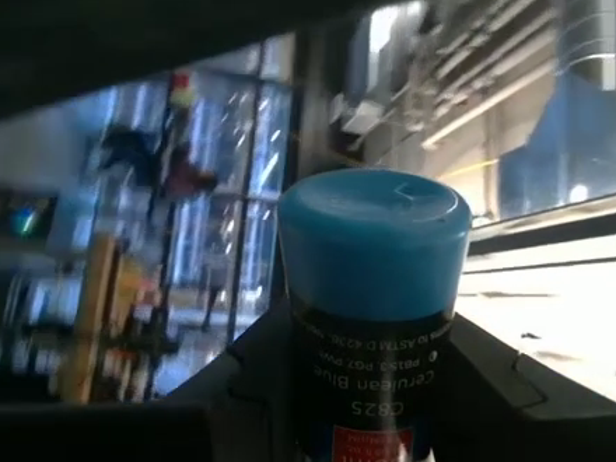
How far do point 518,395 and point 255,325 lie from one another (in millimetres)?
47

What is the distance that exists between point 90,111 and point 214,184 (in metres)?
1.178

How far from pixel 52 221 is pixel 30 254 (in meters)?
0.522

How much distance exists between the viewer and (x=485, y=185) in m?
3.036

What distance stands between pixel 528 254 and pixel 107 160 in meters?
3.292

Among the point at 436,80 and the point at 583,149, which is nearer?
the point at 583,149

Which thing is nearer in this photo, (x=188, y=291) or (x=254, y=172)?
(x=188, y=291)

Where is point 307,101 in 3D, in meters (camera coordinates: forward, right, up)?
(4.659, -0.002, 1.329)

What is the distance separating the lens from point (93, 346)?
1581mm

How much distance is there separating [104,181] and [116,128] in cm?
48.6

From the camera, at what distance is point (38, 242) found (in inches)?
64.60

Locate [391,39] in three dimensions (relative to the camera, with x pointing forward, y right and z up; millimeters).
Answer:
(4149, 773, 1767)

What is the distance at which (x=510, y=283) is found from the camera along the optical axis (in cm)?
285.1

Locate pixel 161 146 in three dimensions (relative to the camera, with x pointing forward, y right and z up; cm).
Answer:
(392.4, -124.6, 72.4)

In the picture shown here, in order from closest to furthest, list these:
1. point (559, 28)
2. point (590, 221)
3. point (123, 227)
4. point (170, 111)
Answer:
point (590, 221) < point (559, 28) < point (123, 227) < point (170, 111)

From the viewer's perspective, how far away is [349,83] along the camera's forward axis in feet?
15.235

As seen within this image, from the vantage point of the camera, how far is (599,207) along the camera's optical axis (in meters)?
1.372

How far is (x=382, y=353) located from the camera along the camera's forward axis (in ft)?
0.245

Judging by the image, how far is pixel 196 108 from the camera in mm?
4178

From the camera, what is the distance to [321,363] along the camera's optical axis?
7.9 cm

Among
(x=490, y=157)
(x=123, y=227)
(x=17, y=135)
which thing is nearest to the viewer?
(x=17, y=135)

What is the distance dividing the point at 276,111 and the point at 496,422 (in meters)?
4.569

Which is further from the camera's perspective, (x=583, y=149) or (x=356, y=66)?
(x=356, y=66)
